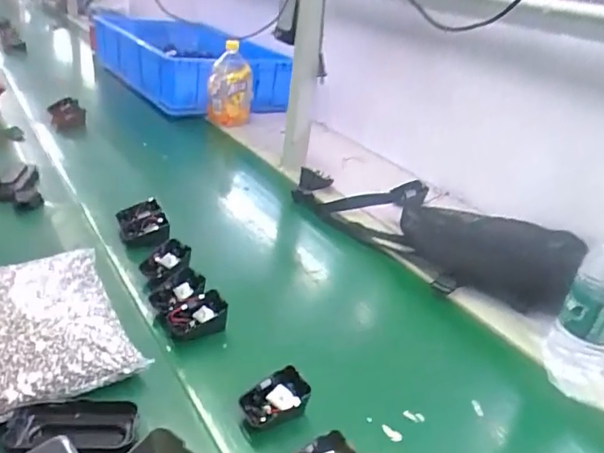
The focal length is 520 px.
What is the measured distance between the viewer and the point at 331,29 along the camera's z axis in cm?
108.3

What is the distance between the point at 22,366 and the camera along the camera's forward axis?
19.23 inches

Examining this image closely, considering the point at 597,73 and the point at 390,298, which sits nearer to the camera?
the point at 390,298

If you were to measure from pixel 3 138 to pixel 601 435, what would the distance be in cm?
112.8

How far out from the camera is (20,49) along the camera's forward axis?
2.108m

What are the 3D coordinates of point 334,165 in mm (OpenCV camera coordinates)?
(75, -139, 1184)

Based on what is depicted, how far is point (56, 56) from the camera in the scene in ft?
6.567

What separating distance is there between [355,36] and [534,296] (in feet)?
2.139

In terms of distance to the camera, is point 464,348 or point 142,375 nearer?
point 142,375

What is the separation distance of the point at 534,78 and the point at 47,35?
1.775 m

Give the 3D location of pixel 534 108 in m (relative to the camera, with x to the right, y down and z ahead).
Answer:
(0.516, -0.262, 1.162)

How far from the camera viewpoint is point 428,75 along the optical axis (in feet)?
3.813

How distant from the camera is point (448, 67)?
1.144 metres

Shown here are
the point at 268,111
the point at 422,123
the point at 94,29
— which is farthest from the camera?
the point at 94,29

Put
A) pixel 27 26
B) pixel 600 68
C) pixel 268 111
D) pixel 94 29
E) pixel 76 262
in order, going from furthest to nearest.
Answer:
1. pixel 27 26
2. pixel 94 29
3. pixel 268 111
4. pixel 600 68
5. pixel 76 262

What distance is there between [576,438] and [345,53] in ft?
2.832

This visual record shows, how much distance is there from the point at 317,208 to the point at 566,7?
521mm

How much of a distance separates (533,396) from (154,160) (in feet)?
3.873

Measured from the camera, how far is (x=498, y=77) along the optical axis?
1.112 metres

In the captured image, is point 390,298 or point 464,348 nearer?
point 464,348

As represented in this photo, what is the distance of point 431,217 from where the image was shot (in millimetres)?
899

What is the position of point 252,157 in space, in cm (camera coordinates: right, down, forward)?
(-10.3, -14.3, 107.3)

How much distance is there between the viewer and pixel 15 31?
2081mm
